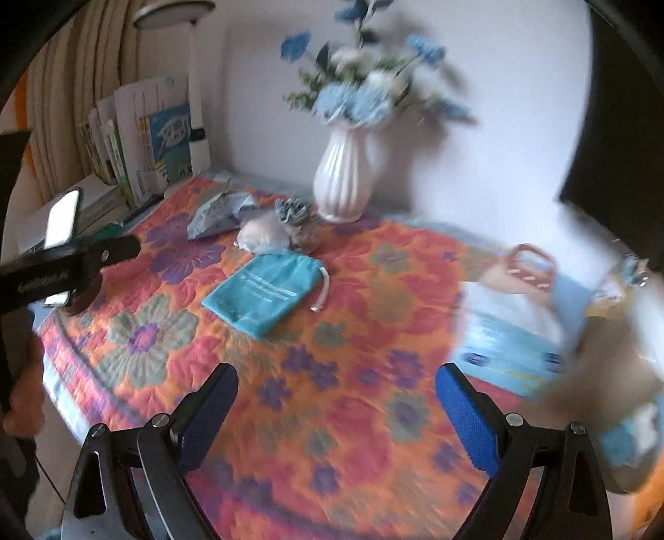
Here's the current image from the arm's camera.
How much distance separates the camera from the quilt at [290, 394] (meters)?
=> 0.209
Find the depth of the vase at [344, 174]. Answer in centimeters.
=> 36.5
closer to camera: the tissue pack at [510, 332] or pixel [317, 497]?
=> pixel [317, 497]
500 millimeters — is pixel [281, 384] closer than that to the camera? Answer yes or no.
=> yes
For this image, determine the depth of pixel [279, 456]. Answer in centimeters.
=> 16.9
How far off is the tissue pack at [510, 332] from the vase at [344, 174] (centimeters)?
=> 31.4
